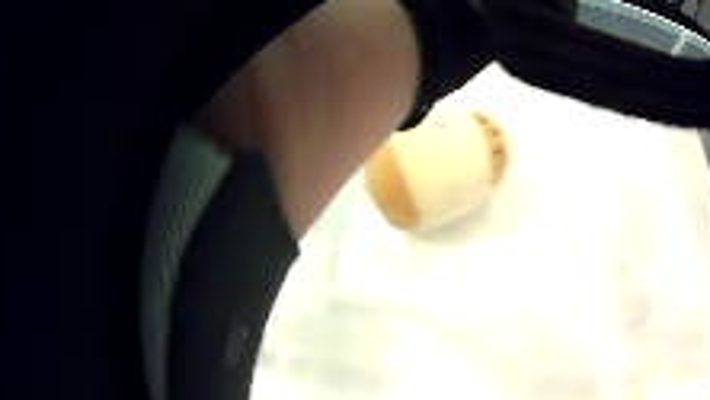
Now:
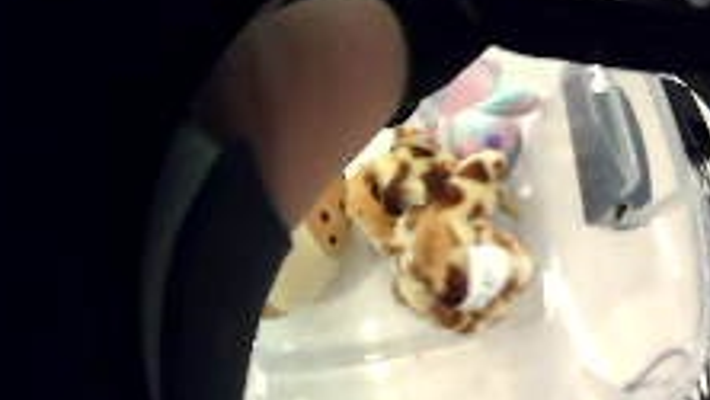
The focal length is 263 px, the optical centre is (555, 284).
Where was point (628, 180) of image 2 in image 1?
out of view
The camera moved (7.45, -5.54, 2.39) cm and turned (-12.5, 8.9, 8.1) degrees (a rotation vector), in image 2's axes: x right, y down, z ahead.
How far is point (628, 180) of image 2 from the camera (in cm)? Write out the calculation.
Match in image 1: out of view, so can't triangulate
Depth by eye ≈ 12.6 cm
